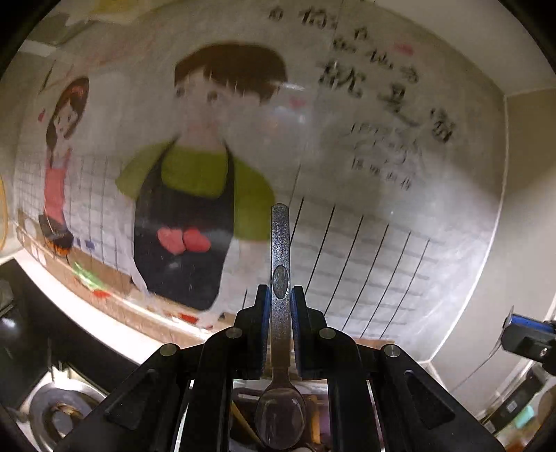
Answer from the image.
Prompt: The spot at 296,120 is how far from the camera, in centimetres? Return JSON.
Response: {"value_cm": 23.6}

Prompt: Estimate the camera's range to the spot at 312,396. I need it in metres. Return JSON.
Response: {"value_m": 0.189}

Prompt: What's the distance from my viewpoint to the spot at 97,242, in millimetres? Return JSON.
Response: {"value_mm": 291}

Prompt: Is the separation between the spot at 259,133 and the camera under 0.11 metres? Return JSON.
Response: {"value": false}

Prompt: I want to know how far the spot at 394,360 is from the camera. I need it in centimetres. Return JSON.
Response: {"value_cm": 5.8}

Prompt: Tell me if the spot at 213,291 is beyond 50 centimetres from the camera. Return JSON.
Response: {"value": false}

